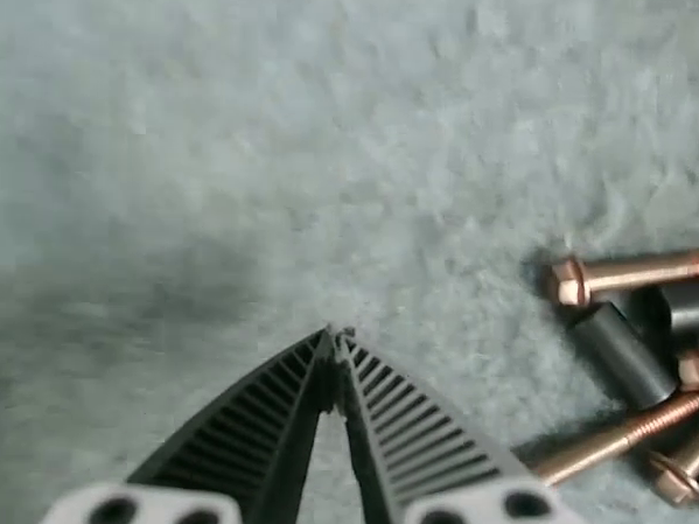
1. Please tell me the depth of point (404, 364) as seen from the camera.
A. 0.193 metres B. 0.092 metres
A
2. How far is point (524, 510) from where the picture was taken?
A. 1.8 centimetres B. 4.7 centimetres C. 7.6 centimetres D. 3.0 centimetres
C
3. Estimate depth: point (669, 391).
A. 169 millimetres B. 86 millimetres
A
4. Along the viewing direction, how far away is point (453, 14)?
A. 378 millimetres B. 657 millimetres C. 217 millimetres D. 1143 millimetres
C
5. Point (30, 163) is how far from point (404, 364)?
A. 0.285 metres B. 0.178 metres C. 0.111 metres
B
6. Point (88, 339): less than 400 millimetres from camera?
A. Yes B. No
A
